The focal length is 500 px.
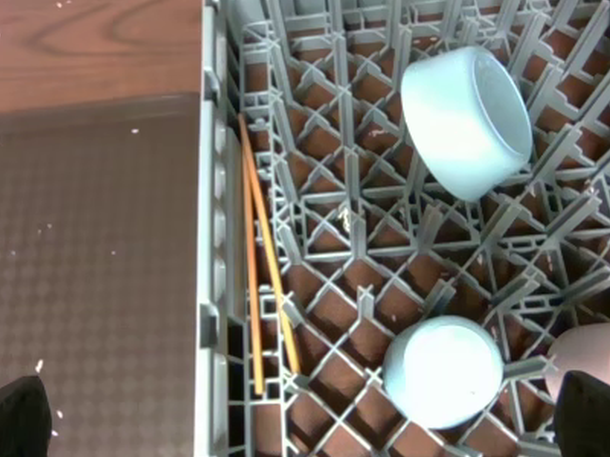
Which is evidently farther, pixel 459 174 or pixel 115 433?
pixel 115 433

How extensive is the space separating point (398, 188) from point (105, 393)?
30.2cm

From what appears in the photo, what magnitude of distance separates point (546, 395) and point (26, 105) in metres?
0.56

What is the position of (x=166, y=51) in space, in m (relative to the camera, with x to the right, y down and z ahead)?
(-0.148, -0.191, 0.532)

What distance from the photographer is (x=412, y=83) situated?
359 mm

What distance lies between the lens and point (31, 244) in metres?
0.46

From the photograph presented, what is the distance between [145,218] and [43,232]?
0.10 meters

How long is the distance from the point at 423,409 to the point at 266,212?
0.22m

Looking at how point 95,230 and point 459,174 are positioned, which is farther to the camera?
point 95,230

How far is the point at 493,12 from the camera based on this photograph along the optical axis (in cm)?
49.1

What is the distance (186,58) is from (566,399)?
51.4 centimetres

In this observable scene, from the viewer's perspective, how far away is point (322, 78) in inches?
18.64

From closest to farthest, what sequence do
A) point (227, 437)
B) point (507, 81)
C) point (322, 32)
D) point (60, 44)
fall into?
point (227, 437), point (507, 81), point (322, 32), point (60, 44)

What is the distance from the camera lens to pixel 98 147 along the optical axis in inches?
19.41

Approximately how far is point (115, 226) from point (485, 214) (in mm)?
332

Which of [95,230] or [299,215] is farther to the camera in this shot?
[95,230]

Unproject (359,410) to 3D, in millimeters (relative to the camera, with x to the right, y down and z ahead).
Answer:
(42, 141, 380)

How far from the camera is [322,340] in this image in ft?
1.29

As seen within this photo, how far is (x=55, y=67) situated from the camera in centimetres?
54.1

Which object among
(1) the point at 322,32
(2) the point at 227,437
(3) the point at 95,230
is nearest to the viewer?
(2) the point at 227,437

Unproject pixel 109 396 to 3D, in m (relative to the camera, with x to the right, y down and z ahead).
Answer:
(-0.162, 0.140, 0.406)

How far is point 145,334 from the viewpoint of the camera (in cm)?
42.1

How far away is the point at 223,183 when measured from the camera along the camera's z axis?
39.4cm
